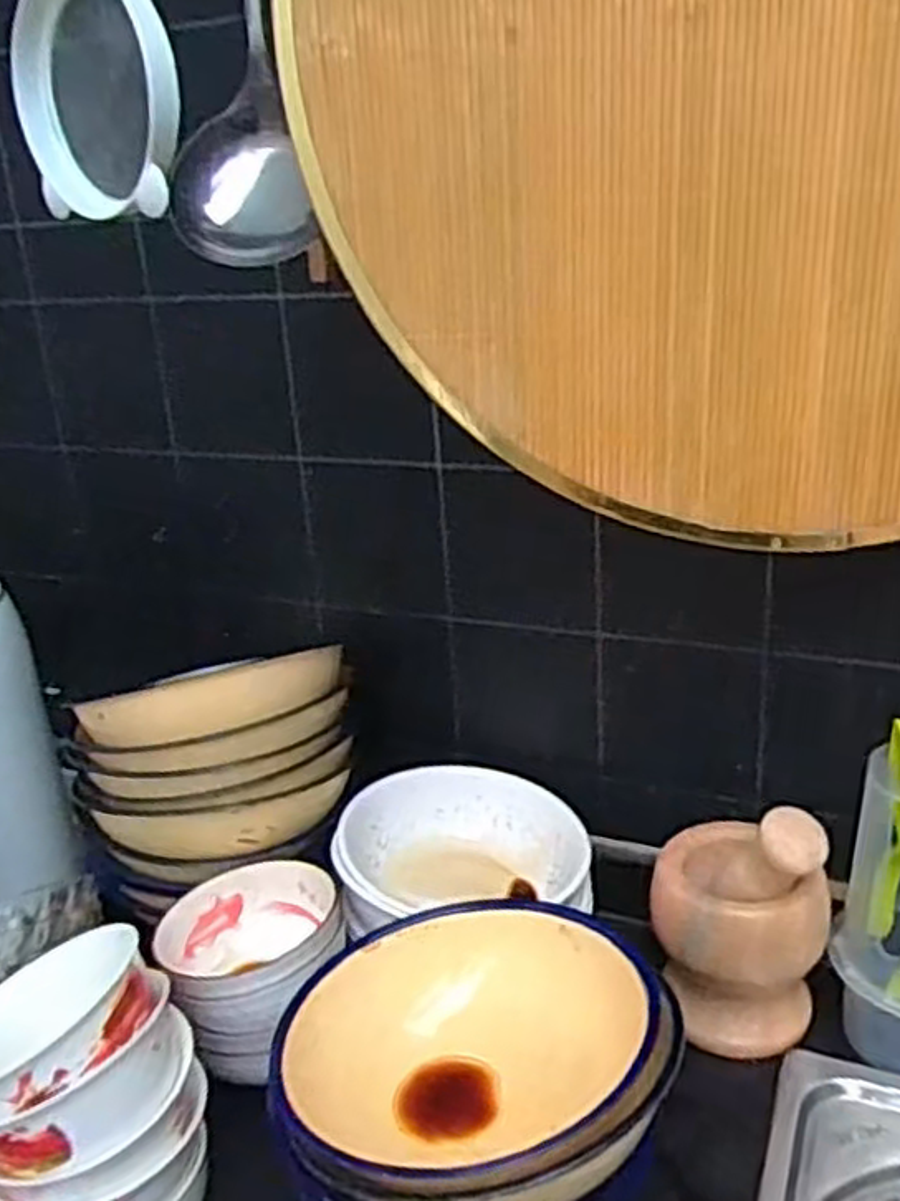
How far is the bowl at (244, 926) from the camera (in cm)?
65.0
